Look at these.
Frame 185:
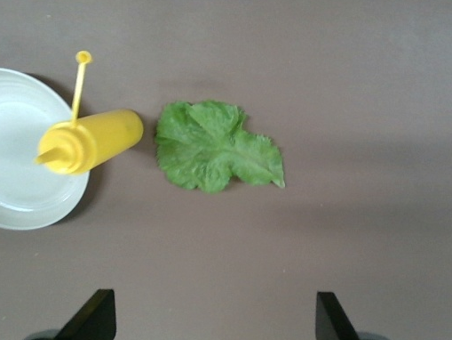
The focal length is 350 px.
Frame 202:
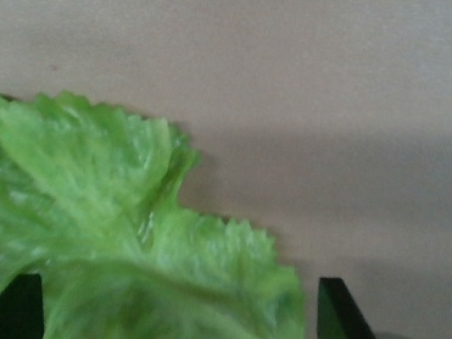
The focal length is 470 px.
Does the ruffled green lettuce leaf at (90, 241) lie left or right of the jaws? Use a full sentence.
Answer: In the photo, the ruffled green lettuce leaf at (90, 241) is found to the left of the gripper.
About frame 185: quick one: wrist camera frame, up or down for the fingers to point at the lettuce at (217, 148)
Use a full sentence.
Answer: Aiming the end effector at the lettuce at (217, 148) requires, in the camera image, a move up.
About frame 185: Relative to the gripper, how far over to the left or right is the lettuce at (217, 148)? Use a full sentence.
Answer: Measured left/right from the fingertips, the lettuce at (217, 148) sits 0.6 in to the left.
